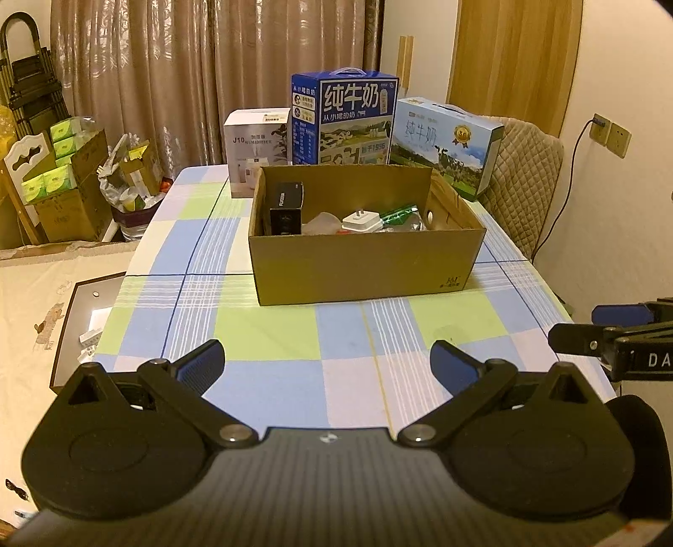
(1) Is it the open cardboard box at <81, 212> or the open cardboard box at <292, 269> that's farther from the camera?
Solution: The open cardboard box at <81, 212>.
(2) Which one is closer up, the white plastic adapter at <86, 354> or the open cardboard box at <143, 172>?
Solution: The white plastic adapter.
